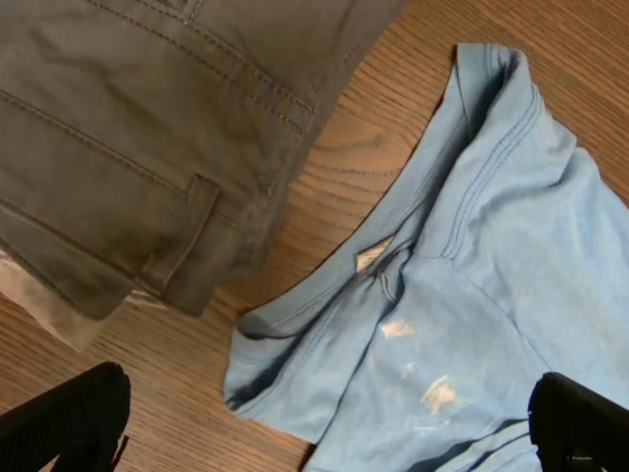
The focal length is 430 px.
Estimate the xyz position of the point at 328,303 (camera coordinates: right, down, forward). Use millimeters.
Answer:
(8, 40, 251)

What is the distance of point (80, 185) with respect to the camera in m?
0.160

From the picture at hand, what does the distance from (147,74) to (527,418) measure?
29.3 centimetres

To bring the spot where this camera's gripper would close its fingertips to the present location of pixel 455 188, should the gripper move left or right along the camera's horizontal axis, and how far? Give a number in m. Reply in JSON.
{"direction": "right", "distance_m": 0.076}

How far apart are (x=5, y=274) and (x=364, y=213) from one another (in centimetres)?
19.1

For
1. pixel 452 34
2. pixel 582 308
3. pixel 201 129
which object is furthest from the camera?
pixel 582 308

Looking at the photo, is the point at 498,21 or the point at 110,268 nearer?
the point at 110,268

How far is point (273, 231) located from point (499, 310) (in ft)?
0.482

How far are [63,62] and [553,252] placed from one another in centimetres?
26.6

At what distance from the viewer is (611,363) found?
26.8 centimetres

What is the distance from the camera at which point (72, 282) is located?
0.176m

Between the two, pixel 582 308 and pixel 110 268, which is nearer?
pixel 110 268

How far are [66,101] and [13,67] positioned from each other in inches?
0.83

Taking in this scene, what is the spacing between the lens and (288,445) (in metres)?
0.261

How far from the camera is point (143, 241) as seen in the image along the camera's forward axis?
0.523ft

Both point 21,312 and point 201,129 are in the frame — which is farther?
point 21,312

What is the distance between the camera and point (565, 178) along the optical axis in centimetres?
24.7

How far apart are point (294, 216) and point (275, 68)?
0.099 m

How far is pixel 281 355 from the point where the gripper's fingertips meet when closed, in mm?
161

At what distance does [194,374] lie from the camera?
0.251 metres

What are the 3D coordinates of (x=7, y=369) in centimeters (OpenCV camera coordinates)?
(-17.1, 7.4, 24.3)

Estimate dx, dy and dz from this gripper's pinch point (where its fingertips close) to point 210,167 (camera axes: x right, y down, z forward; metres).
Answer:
(-0.041, -0.059, 0.063)

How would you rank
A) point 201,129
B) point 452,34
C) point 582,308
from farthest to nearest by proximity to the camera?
point 582,308
point 452,34
point 201,129

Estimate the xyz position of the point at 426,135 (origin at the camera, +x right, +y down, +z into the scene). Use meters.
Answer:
(0.065, -0.058, 0.242)

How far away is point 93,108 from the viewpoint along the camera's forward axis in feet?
0.517

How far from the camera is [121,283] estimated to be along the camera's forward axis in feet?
0.550

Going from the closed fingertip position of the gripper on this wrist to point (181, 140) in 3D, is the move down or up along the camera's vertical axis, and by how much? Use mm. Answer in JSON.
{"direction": "up", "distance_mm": 69}
